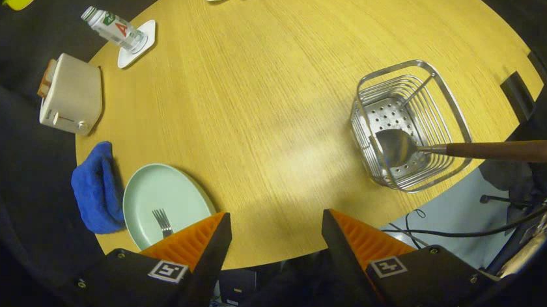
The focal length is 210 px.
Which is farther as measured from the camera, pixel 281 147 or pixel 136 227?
pixel 136 227

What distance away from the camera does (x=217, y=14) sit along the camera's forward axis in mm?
335

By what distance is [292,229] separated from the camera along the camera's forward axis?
241 mm

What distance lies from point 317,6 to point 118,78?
506 millimetres

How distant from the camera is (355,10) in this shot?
249 millimetres

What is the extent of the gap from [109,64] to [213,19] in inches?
15.74

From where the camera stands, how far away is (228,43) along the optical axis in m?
0.310

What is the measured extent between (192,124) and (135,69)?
28.1cm

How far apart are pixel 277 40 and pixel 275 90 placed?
0.103m

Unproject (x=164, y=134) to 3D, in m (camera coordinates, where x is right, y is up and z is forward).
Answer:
(-0.182, 0.033, 0.322)

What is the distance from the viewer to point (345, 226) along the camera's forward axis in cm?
12.0

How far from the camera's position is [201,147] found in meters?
0.294

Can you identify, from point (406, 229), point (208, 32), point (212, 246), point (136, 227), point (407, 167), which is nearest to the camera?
point (212, 246)

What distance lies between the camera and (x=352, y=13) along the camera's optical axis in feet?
0.823

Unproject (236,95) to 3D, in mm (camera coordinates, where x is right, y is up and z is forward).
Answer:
(-53, 94, 289)

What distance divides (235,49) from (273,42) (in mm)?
66

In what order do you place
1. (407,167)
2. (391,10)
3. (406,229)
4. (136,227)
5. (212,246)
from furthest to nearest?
1. (406,229)
2. (136,227)
3. (391,10)
4. (407,167)
5. (212,246)

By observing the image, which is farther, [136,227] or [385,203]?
[136,227]

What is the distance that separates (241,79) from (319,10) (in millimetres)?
192

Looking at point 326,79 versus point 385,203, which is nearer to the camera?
point 385,203

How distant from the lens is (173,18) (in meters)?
0.385

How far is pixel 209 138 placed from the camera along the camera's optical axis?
0.957ft

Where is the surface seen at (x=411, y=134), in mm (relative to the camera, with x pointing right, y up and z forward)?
(160, 21, 210)
